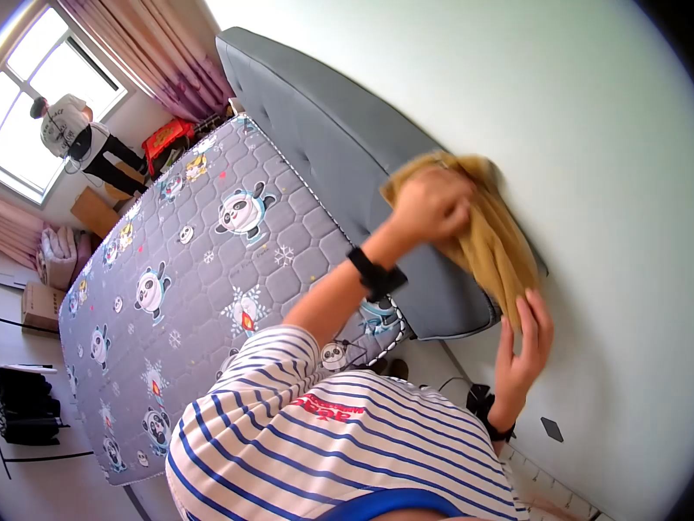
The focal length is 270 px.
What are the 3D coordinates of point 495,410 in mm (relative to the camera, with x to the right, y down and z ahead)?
(210, 201, 283)

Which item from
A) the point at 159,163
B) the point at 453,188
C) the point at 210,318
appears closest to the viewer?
the point at 453,188

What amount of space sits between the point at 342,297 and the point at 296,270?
635 mm

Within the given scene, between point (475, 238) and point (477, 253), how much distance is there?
20 millimetres

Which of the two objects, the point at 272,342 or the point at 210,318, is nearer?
the point at 272,342

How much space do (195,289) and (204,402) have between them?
3.271 feet

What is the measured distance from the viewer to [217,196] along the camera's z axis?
1156mm

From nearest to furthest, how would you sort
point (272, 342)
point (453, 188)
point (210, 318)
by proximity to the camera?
point (272, 342), point (453, 188), point (210, 318)

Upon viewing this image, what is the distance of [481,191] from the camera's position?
0.359m

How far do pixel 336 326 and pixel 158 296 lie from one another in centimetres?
112.3

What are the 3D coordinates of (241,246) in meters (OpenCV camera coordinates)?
(-0.433, -0.062, 1.048)

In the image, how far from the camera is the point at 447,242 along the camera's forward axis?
35.5cm

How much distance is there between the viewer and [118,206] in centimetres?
208.5

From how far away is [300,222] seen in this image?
40.64 inches

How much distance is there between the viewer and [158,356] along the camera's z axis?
0.962 metres

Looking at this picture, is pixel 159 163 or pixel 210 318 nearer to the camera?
pixel 210 318

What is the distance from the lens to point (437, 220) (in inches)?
13.22

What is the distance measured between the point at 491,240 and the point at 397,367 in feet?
3.685

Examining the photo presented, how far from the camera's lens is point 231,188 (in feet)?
3.763

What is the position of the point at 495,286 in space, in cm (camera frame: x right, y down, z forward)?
(18.3, 2.9, 29.1)

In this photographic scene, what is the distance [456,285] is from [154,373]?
1286mm

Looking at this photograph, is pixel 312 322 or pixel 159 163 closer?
pixel 312 322

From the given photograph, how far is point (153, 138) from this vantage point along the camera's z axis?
68.40 inches
